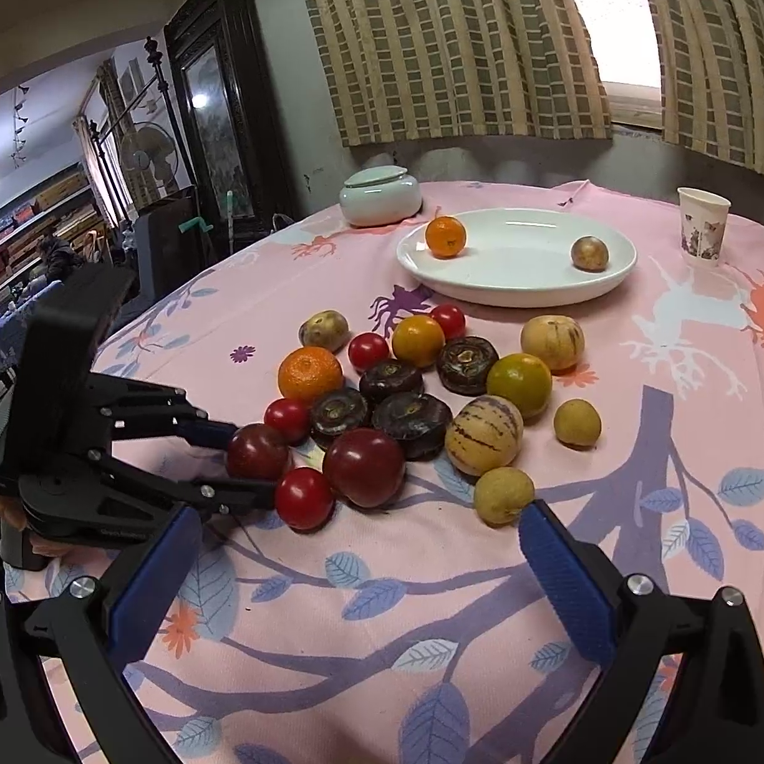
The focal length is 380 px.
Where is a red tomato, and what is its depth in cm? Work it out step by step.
Pixel: (303, 496)
Edges: (283, 478), (325, 520)
Size in pixels = √((325 - 283)² + (520 - 478)²) = 59 px
True size ≈ 3.0 cm
Depth = focal length × true size / size in pixels = 380 × 3.0 / 59 = 19.3 cm
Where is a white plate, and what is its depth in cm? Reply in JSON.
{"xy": [514, 260], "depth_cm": 37.3}
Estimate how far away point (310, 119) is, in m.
1.266
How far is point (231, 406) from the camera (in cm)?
29.4
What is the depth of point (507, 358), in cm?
21.2
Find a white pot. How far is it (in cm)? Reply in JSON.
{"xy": [383, 195], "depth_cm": 54.3}
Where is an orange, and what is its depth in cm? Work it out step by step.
Pixel: (310, 373)
Edges: (279, 389), (336, 359)
Size in pixels = √((336 - 279)² + (389 - 359)²) = 64 px
True size ≈ 4.5 cm
Depth = focal length × true size / size in pixels = 380 × 4.5 / 64 = 26.7 cm
